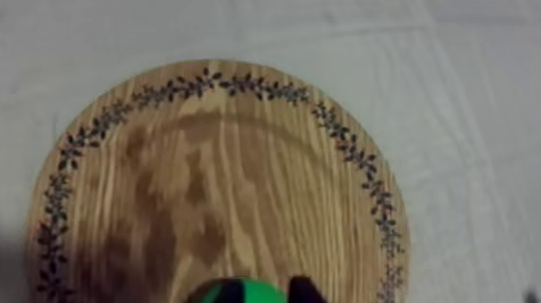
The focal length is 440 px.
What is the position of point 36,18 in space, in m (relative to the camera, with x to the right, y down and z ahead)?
(-0.240, -0.140, 0.395)

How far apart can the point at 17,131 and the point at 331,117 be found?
295 millimetres

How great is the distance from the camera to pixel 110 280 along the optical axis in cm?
32.6

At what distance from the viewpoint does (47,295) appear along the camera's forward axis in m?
0.31

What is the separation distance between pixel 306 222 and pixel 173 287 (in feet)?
0.41

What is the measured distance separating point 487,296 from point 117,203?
36.5 cm

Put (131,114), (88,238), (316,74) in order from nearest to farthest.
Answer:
(88,238) → (131,114) → (316,74)

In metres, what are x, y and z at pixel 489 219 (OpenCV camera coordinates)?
(0.232, 0.070, 0.421)

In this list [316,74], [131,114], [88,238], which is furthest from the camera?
[316,74]

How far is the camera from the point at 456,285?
0.39m

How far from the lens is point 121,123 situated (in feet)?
1.24

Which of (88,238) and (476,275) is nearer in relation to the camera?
(88,238)

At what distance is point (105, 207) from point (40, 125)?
0.10m

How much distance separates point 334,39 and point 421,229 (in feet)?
0.71

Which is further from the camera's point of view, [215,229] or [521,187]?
[521,187]

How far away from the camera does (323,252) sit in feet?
1.20

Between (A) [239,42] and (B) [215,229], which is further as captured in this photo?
(A) [239,42]

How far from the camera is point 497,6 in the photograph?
0.54 metres

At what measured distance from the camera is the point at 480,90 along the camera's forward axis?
1.572ft

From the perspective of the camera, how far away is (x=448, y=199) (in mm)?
417

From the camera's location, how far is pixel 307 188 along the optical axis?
38.7 centimetres

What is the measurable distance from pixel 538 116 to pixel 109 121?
0.51 meters

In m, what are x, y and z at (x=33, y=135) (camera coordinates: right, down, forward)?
(-0.216, -0.016, 0.361)
